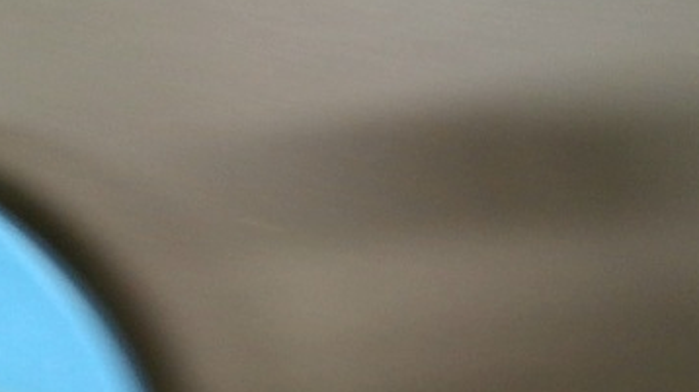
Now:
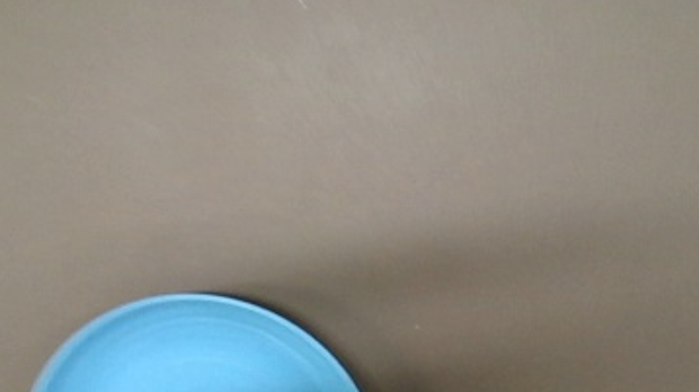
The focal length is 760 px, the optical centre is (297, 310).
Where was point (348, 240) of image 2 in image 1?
[130, 43]
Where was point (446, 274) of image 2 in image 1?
[322, 126]
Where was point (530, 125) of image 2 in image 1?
out of view
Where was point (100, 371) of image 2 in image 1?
out of view
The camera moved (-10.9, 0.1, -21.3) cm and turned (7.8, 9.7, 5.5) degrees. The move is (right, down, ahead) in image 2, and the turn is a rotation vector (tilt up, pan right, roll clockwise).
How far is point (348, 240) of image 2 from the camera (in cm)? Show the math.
Same point in image 1: (130, 43)
Lens distortion: small
With the camera's turn undone = (130, 43) rotated by (-7.8, -9.7, -5.5) degrees = (-23, 167)
Shift in x = -23 - 348 = -371 px
Pixels from centre = -23 - 297 = -320 px
Depth = (focal length × move right - pixels from centre × move ahead) / shift = (760 × (-10.9) - (-320) × (-21.3)) / (-371) = (-8284 - 6816) / (-371) = -15100 / (-371) = 40.7 cm
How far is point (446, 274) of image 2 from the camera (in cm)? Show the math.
Same point in image 1: (322, 126)
Lens distortion: small
With the camera's turn undone = (322, 126) rotated by (-7.8, -9.7, -5.5) degrees = (181, 236)
Shift in x = 181 - 446 = -265 px
Pixels from centre = 181 - 297 = -116 px
Depth = (focal length × move right - pixels from centre × move ahead) / shift = (760 × (-10.9) - (-116) × (-21.3)) / (-265) = (-8284 - 2470.8) / (-265) = -10754.8 / (-265) = 40.6 cm
